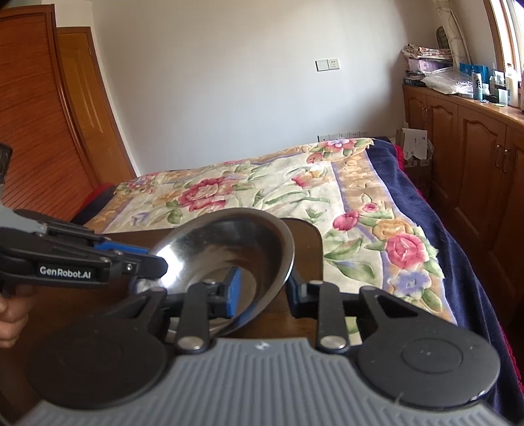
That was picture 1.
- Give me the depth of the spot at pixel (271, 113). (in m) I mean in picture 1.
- 1.81m
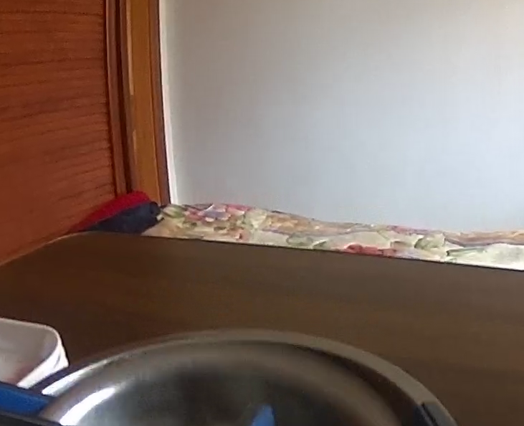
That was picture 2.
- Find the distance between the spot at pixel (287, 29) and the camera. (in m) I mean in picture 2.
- 2.25m
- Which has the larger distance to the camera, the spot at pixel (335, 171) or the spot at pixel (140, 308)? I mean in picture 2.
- the spot at pixel (335, 171)
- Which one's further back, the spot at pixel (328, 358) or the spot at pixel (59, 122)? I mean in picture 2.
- the spot at pixel (59, 122)
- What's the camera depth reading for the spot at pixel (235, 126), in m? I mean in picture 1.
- 1.91m
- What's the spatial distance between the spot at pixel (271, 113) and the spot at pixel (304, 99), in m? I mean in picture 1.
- 0.29m
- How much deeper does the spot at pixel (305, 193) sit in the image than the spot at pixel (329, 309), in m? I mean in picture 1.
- 0.77m
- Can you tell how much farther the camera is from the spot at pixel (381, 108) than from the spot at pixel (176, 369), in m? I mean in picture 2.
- 1.96m
